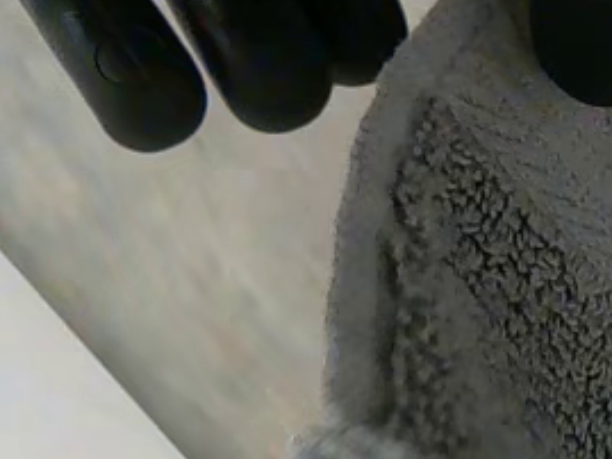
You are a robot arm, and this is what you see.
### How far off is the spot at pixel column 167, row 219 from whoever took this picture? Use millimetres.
627 mm

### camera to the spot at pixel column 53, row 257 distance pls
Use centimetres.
67.1 cm

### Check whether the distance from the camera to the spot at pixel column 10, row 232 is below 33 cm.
no

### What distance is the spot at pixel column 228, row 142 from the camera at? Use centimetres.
60.8 cm

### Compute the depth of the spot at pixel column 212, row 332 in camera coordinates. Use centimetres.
60.3 cm

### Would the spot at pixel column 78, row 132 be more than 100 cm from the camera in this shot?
no

